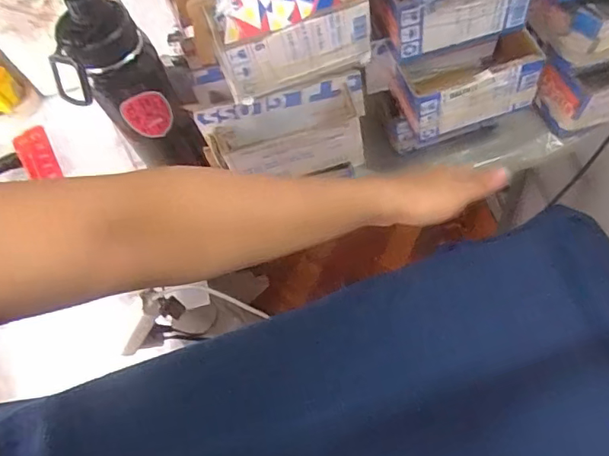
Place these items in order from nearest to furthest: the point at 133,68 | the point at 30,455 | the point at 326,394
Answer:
the point at 326,394 < the point at 30,455 < the point at 133,68

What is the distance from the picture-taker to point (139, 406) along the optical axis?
17.04 inches

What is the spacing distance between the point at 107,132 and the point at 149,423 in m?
0.564

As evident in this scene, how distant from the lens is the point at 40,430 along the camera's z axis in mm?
452

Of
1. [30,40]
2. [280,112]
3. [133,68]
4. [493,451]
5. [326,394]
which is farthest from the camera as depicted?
[30,40]

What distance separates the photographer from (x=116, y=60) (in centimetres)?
50.1

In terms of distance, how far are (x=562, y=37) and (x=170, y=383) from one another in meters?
0.549

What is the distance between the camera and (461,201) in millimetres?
455

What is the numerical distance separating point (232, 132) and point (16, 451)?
1.180ft

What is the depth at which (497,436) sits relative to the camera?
1.192 feet

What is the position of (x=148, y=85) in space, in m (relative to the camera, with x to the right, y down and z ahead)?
(-0.155, -0.145, 0.550)

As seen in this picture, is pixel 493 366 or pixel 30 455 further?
pixel 30 455

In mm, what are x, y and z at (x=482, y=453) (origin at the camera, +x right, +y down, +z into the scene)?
(136, 172, 360)

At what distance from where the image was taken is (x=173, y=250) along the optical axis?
1.229ft

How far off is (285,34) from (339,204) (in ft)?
0.573

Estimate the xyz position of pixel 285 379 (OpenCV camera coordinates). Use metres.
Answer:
(-0.014, 0.124, 0.410)

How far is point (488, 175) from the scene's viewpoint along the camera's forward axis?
45.1 centimetres

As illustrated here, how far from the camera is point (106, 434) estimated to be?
0.433 meters

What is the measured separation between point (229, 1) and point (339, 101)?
0.495 feet

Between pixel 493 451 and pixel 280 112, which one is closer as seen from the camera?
pixel 493 451

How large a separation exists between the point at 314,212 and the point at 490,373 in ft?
0.645

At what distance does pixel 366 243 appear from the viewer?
868mm

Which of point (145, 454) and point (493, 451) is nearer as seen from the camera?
point (493, 451)
